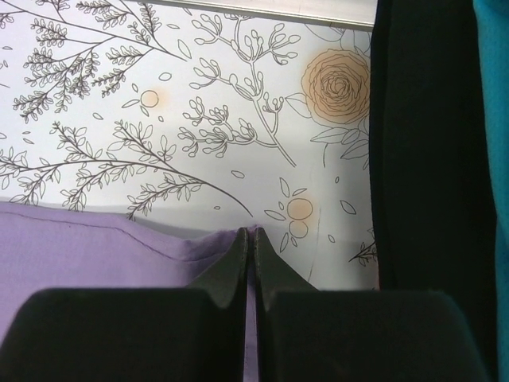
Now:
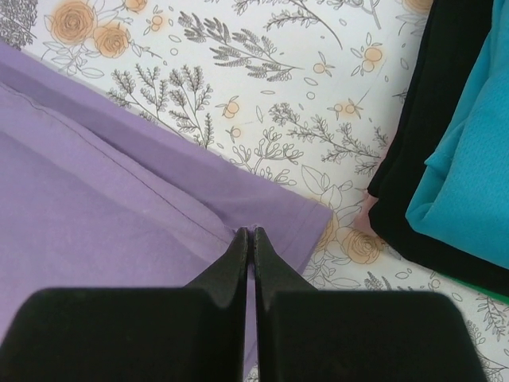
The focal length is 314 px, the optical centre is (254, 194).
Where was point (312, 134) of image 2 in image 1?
hidden
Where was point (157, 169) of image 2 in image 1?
out of view
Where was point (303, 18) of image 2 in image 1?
[178, 188]
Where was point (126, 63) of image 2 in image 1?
out of view
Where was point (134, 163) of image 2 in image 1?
out of view
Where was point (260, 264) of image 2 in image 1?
on the gripper
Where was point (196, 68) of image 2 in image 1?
hidden
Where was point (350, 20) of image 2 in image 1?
[247, 167]
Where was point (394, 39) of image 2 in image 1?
[320, 175]
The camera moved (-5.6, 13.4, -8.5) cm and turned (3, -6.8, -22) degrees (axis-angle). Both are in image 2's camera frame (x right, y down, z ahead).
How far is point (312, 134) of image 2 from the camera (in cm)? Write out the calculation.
In image 1: hidden, so can't triangulate
Depth by eye: about 23.7 cm
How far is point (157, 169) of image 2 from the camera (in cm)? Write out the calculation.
In image 1: out of view, so can't triangulate
Depth by eye: about 24.5 cm
